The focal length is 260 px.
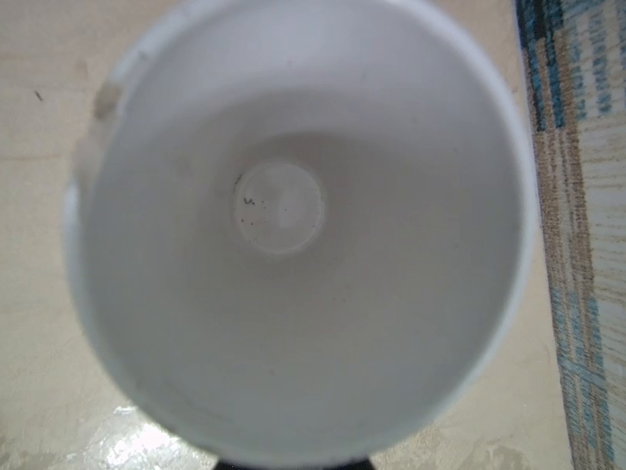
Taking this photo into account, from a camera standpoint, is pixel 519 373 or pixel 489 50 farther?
pixel 519 373

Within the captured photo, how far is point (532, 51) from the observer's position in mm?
226

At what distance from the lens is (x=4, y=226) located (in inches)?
4.79

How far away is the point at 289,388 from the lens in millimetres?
71

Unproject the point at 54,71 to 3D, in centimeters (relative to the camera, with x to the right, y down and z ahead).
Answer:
(-12.8, -7.6, 11.9)

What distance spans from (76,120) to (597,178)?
13.55 inches

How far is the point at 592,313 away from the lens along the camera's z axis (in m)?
0.244

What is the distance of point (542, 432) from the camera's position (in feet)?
0.752

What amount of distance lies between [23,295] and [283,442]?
163 mm

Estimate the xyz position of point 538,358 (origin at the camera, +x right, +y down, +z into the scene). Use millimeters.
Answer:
(171, 88, 218)

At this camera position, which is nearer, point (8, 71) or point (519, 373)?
point (8, 71)

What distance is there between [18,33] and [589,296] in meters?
0.416

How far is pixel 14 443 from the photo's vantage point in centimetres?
13.5

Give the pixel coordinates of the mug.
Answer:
[287,228]

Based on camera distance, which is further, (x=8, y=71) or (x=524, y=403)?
(x=524, y=403)

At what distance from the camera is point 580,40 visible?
0.652 ft

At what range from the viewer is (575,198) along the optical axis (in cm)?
23.1

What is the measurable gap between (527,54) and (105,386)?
377 millimetres
